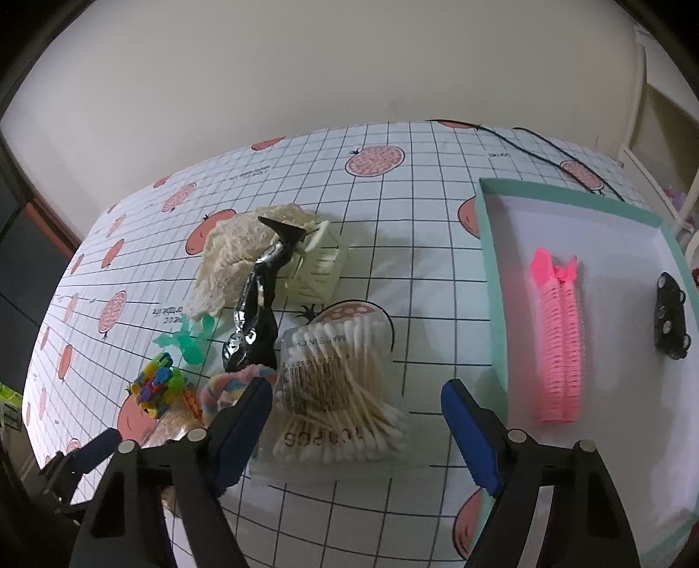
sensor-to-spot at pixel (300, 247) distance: 156 millimetres
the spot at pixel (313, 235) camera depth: 159 millimetres
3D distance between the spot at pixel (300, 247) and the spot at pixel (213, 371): 113 millimetres
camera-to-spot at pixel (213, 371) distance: 177 millimetres
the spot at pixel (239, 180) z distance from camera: 315 millimetres
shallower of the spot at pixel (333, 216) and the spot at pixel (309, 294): the spot at pixel (309, 294)
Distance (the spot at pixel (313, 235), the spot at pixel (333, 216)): 81 millimetres
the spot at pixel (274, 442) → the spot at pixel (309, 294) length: 95 millimetres
